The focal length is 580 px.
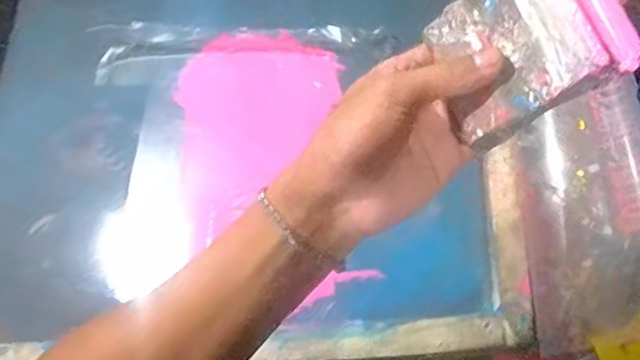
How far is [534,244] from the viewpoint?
1.587 feet

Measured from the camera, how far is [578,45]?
0.257 meters

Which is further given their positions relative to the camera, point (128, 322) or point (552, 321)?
point (552, 321)

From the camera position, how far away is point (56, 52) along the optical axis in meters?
0.693

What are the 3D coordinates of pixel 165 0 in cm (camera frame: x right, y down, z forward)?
(-16.2, -19.9, 69.5)

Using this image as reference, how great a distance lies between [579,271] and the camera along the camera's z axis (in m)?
0.522

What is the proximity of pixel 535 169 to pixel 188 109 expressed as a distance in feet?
1.212

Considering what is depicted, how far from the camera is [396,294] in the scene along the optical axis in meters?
0.544

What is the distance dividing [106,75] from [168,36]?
0.245ft

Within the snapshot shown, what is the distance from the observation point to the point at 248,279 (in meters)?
0.325

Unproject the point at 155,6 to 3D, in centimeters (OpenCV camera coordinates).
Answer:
(-17.3, -19.3, 69.9)

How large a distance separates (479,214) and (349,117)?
299mm

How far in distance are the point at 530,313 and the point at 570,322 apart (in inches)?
1.97

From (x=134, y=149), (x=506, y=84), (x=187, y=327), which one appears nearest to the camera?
(x=506, y=84)

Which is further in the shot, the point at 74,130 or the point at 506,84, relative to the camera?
the point at 74,130

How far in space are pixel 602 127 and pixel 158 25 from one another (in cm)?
49.2

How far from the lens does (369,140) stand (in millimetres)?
285

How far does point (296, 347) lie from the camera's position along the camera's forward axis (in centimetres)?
50.4

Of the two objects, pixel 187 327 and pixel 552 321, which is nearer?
pixel 187 327

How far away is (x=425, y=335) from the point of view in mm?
488

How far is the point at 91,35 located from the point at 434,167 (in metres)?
0.495

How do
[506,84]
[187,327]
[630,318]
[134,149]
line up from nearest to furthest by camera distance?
[506,84], [187,327], [630,318], [134,149]

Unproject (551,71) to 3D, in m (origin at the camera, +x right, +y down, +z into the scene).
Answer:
(0.112, -0.052, 0.263)
